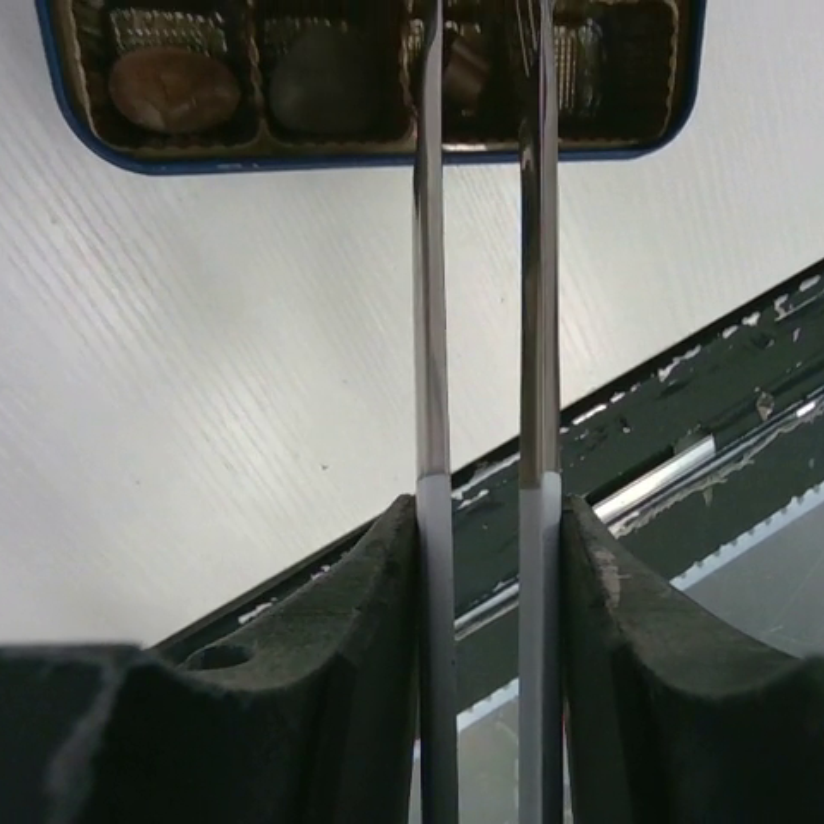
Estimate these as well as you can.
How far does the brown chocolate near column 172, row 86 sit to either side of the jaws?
94 millimetres to the left
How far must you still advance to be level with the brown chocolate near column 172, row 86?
about 133 millimetres
